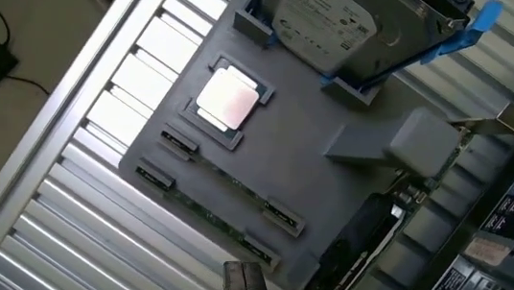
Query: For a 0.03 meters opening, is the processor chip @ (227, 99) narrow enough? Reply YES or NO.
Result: NO.
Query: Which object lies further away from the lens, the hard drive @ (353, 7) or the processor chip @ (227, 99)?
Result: The processor chip.
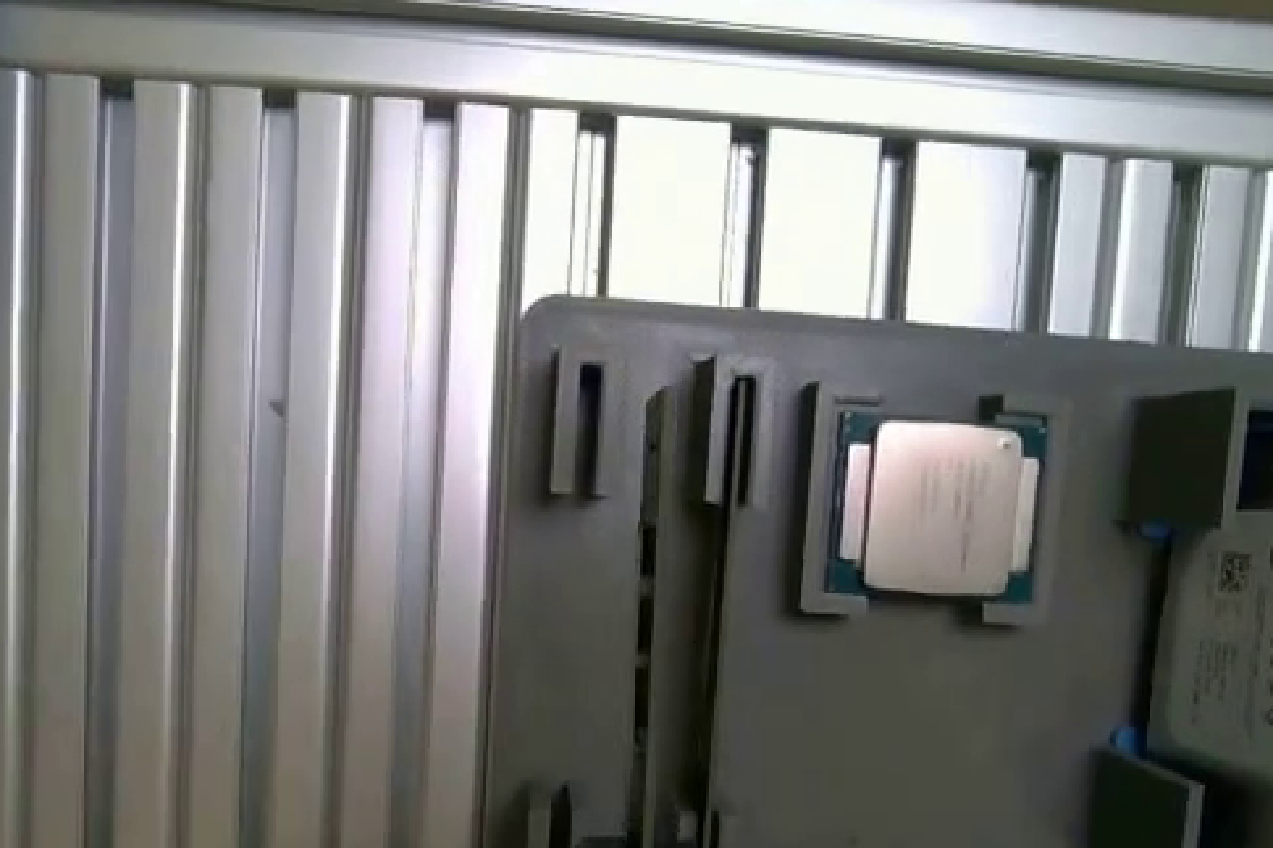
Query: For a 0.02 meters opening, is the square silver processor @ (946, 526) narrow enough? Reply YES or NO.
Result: NO.
